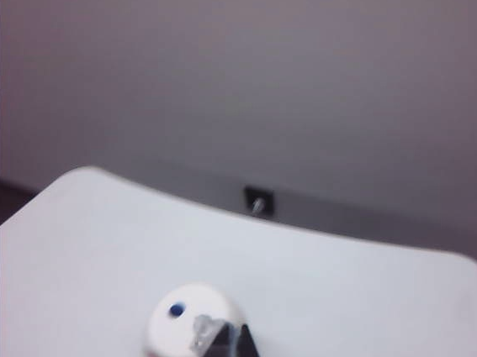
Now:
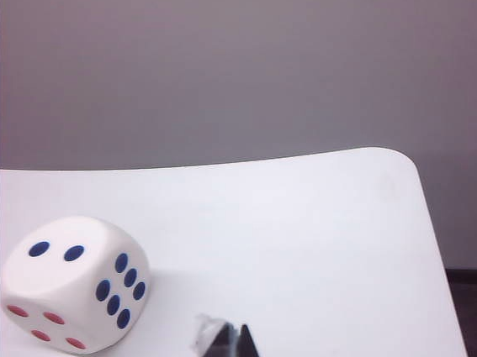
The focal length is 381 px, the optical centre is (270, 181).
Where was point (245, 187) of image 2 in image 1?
[332, 266]
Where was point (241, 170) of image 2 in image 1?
[330, 245]
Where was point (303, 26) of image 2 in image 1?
[415, 101]
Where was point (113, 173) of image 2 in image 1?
[222, 217]
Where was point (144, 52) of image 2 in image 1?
[261, 92]
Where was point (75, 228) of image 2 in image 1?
[202, 298]
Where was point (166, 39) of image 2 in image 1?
[284, 86]
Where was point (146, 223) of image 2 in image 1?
[245, 278]
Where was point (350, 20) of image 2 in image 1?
[464, 106]
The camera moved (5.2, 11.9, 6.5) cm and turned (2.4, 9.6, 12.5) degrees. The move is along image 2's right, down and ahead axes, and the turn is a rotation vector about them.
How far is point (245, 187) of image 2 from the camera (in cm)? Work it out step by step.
In image 1: (332, 266)
Lens distortion: small
Without the rotation = (332, 266) rotated by (-2.4, -9.6, -12.5) degrees = (287, 273)
Shift in y = 273 - 187 = 86 px
Pixels from centre = 273 - 181 = 92 px
Depth = (focal length * move down - pixels from centre * move ahead) / shift = (381 * 11.9 - 92 * 6.5) / 86 = (4533.9 - 598) / 86 = 3935.9 / 86 = 45.8 cm
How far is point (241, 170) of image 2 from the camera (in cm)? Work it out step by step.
In image 1: (330, 245)
Lens distortion: small
Without the rotation = (330, 245) rotated by (-2.4, -9.6, -12.5) degrees = (280, 253)
Shift in y = 253 - 170 = 83 px
Pixels from centre = 253 - 181 = 72 px
Depth = (focal length * move down - pixels from centre * move ahead) / shift = (381 * 11.9 - 72 * 6.5) / 83 = (4533.9 - 468) / 83 = 4065.9 / 83 = 49.0 cm
